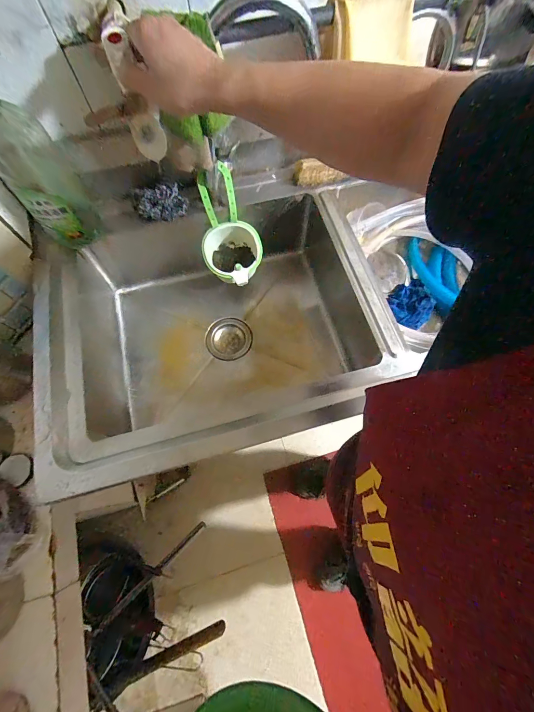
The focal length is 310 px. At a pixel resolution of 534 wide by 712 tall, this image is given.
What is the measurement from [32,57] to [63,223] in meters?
0.23

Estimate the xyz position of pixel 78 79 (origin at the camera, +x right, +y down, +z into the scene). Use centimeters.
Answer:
(-30.2, -44.3, 50.0)

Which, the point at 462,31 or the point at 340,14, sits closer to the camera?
the point at 340,14

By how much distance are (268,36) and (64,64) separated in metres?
0.32

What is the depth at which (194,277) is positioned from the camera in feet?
2.67

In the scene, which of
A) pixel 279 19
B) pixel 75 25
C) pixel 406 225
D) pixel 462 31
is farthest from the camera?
pixel 406 225

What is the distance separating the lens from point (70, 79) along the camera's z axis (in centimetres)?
49.8

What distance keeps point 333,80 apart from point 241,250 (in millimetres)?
474

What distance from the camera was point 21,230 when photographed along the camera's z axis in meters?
0.58

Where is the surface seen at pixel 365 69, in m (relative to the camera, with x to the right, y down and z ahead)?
(0.088, -0.256, 0.279)

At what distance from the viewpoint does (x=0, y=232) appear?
0.56 m

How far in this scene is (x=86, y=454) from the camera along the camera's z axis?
48.4 centimetres

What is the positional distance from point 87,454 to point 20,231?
16.90 inches

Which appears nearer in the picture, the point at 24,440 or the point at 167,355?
the point at 24,440

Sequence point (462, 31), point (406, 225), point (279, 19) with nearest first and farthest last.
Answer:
point (279, 19) → point (462, 31) → point (406, 225)

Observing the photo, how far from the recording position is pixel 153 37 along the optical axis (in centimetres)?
29.1

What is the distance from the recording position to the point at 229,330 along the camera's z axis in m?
0.77

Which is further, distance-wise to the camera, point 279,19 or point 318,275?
point 318,275

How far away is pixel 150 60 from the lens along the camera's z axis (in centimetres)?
30.0

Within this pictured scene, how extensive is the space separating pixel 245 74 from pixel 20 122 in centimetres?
39.0

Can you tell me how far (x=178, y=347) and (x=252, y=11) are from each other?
1.911 ft

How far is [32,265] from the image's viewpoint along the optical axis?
2.017ft

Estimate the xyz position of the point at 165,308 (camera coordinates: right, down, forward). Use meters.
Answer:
(-0.259, -0.120, 0.792)
